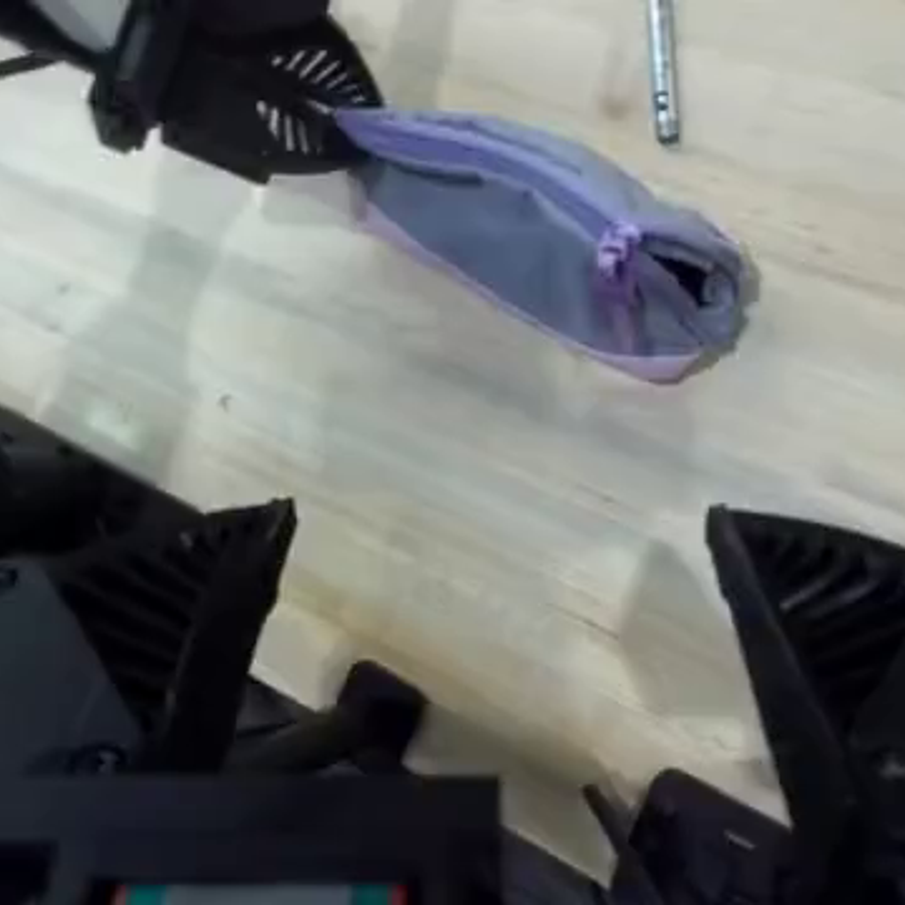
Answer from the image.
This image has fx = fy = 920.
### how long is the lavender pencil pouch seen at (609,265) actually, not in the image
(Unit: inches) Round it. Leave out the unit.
8

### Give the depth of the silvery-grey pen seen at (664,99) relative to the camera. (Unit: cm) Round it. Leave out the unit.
46

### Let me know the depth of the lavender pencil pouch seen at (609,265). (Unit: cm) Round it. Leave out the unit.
38

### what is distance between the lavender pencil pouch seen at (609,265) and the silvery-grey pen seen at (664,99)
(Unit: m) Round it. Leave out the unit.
0.14

